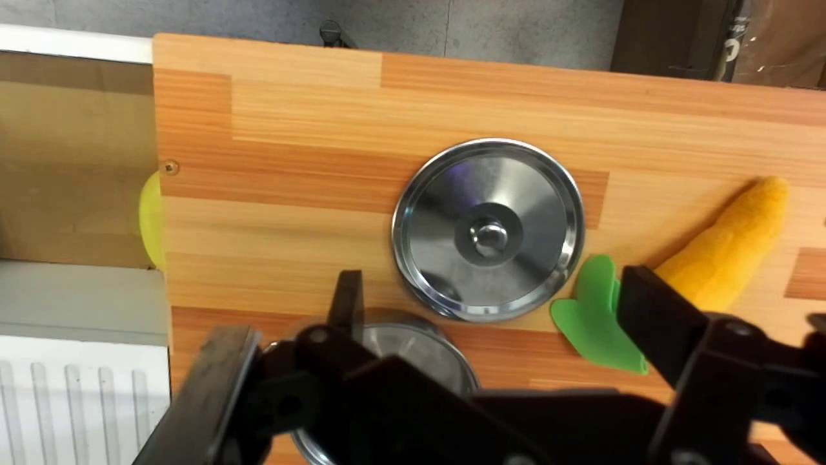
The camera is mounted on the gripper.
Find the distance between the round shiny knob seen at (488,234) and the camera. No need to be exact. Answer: 24cm
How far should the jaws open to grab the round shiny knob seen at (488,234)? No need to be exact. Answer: 2cm
